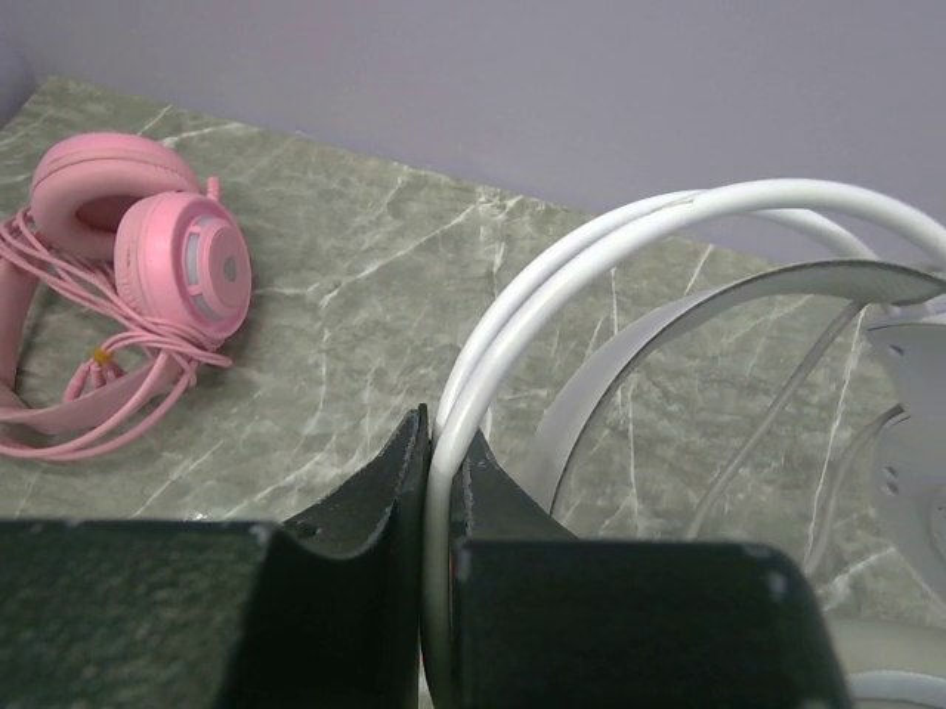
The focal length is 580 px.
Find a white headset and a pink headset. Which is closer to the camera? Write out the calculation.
White headset: pixel (908, 479), depth ≈ 19.7 cm
Pink headset: pixel (113, 180), depth ≈ 36.5 cm
Comparison: 19.7 < 36.5
Closer to the camera: white headset
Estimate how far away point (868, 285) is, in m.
0.15
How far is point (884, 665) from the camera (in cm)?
16.9
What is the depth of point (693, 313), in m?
0.13
